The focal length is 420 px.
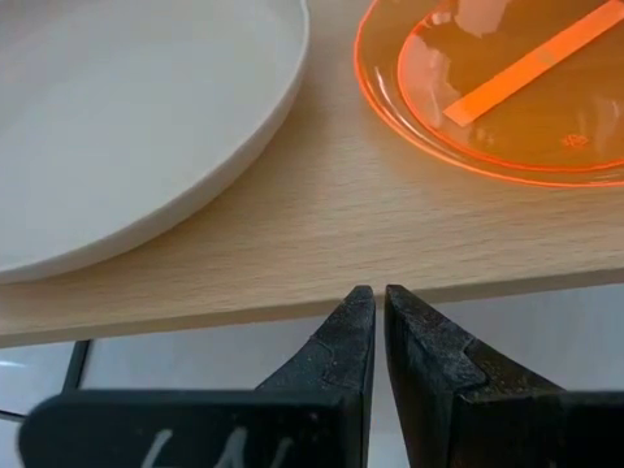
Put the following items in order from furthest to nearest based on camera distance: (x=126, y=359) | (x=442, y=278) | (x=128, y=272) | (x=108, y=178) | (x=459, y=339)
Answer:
(x=126, y=359)
(x=108, y=178)
(x=128, y=272)
(x=442, y=278)
(x=459, y=339)

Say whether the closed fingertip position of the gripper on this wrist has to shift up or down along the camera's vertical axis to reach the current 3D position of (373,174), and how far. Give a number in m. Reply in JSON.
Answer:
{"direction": "up", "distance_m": 0.042}

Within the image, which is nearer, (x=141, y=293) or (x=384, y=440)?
(x=141, y=293)

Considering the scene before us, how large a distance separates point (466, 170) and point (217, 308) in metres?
0.10

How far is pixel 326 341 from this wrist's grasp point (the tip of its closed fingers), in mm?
38

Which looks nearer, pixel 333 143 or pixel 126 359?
pixel 333 143

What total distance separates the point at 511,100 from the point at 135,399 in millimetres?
176

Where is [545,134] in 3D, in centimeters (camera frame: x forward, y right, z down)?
(15.3, 8.9, -3.8)

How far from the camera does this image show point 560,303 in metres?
0.26

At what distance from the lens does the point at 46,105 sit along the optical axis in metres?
0.21

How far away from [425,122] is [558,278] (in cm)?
7.6

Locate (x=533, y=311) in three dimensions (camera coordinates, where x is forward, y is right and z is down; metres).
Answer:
(0.260, 0.143, 0.050)

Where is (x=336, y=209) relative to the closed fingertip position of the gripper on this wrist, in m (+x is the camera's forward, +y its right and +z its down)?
(0.043, -0.009, -0.029)

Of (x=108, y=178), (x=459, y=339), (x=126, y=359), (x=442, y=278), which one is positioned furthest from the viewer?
(x=126, y=359)

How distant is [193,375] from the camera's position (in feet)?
0.94

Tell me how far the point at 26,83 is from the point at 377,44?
0.574 ft

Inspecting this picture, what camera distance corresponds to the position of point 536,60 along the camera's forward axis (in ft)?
0.57

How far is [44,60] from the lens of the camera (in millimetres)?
224

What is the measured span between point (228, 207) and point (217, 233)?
0.01m

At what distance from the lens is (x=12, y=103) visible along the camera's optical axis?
0.21 meters

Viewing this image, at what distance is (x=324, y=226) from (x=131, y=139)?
100 mm

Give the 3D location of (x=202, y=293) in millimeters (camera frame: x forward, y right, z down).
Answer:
(145, -37, 20)

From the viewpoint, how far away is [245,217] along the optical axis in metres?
0.16

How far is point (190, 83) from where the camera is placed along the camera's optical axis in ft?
0.66

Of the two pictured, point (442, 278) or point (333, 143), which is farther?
point (333, 143)

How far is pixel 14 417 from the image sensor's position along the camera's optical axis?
0.30m

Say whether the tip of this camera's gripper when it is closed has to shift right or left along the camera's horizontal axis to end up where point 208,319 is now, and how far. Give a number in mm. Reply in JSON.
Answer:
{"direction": "left", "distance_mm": 52}
